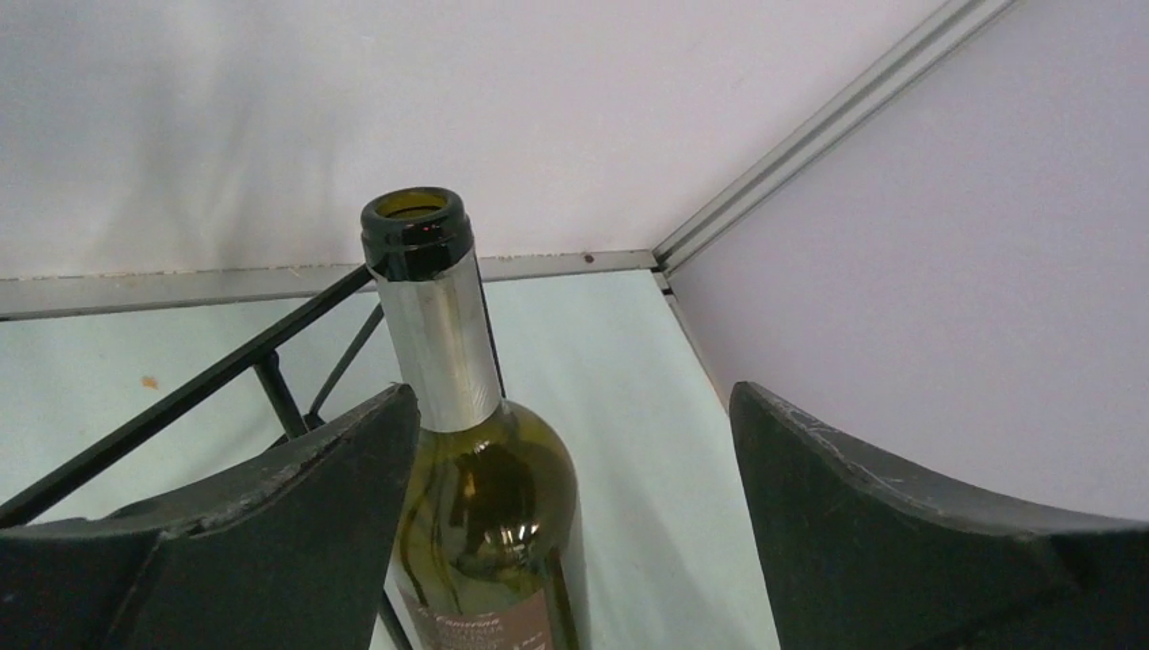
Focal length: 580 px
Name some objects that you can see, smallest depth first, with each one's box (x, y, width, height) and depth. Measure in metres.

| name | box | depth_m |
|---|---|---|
| black metal rack | [0, 265, 412, 385] | 0.136 |
| green glass wine bottle | [362, 188, 227, 462] | 0.191 |

